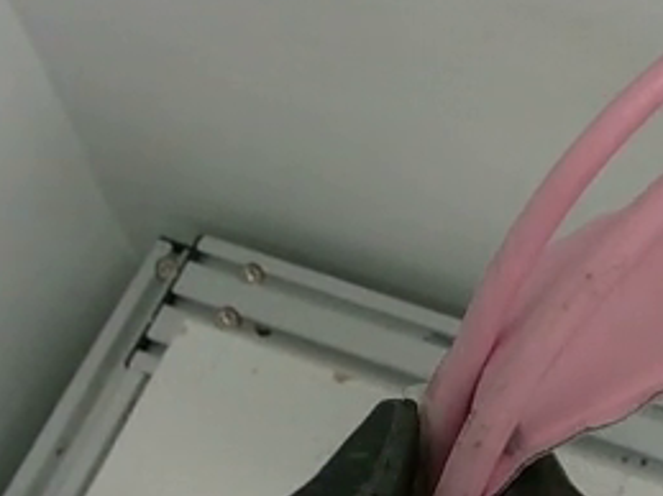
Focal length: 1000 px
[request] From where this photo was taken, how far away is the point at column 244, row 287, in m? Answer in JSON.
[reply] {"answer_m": 0.58}
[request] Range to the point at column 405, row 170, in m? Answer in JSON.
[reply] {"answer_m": 0.49}
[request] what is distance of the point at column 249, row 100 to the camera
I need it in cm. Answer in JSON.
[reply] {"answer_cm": 50}
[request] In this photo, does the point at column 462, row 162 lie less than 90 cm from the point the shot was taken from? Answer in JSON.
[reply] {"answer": true}
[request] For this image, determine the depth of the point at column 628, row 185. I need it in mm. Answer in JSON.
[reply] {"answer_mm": 417}
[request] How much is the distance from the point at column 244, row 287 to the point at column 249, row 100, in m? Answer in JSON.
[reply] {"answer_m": 0.12}
